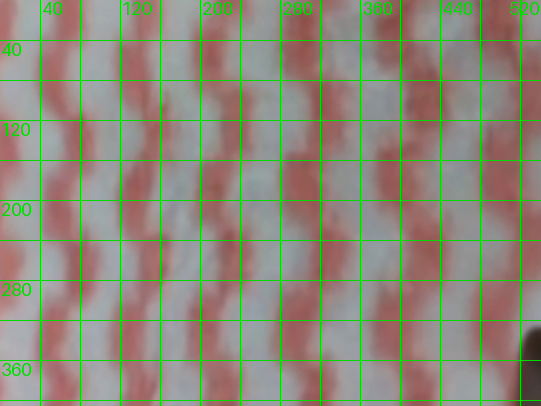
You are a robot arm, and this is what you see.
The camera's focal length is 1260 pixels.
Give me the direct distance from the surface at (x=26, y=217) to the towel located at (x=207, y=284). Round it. 4 cm
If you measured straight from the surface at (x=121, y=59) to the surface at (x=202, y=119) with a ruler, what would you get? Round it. 2 cm
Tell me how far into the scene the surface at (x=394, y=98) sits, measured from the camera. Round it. 19 cm
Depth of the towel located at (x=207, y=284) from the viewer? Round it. 20 cm
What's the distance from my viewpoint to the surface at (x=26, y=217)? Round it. 21 cm
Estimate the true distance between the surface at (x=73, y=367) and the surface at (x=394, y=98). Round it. 7 cm
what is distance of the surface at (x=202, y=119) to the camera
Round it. 20 cm
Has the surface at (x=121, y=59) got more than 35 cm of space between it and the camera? nope
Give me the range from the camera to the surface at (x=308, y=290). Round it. 19 cm
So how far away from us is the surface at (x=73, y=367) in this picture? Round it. 21 cm
